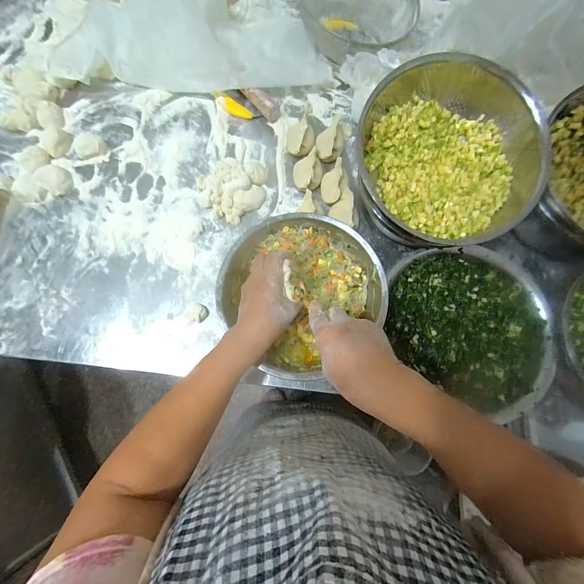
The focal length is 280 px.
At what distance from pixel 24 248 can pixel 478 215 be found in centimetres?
81.2

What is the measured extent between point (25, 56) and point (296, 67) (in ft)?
2.076

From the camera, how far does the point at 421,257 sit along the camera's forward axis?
0.466 meters

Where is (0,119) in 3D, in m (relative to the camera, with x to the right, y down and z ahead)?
(-0.622, -0.367, 0.596)

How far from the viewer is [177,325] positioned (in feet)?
1.665

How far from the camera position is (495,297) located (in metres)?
0.461

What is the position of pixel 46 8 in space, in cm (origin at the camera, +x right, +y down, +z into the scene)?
(-63.2, -72.7, 71.7)

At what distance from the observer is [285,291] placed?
14.29 inches

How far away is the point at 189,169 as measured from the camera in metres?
0.583

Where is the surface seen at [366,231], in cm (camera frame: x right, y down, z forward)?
(14.7, -12.0, 55.6)

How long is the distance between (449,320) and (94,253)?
659 millimetres

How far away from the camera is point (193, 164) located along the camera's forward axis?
58.5 centimetres

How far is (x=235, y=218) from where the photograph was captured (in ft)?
1.800

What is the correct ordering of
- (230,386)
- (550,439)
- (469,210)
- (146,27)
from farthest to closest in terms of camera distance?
1. (550,439)
2. (146,27)
3. (469,210)
4. (230,386)

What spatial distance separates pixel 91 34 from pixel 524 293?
962 mm

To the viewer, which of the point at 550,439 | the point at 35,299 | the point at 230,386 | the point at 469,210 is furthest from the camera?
the point at 550,439

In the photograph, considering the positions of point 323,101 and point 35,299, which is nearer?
point 35,299

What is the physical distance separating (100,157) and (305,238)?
0.479 metres

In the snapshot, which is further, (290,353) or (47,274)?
(47,274)

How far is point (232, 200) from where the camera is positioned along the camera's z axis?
550mm

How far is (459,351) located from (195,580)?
45.0 cm

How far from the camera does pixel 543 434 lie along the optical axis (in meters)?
0.858

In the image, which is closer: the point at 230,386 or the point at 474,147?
the point at 230,386
